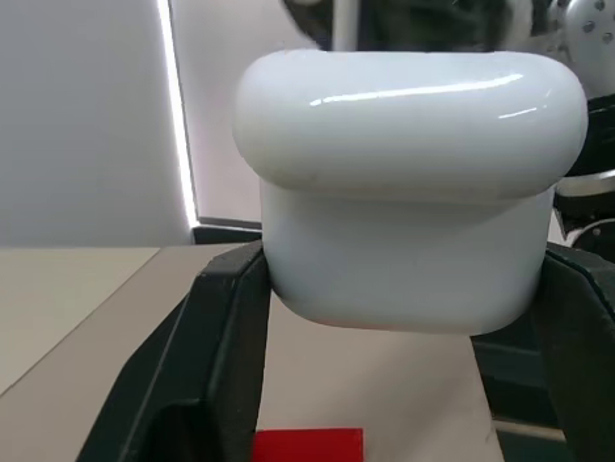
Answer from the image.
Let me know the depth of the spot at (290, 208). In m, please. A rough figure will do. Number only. 0.09
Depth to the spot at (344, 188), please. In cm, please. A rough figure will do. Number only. 8
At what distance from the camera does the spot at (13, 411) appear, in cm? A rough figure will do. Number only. 41
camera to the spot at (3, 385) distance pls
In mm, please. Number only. 440
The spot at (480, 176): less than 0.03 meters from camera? nope
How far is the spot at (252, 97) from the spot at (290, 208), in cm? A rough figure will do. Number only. 2
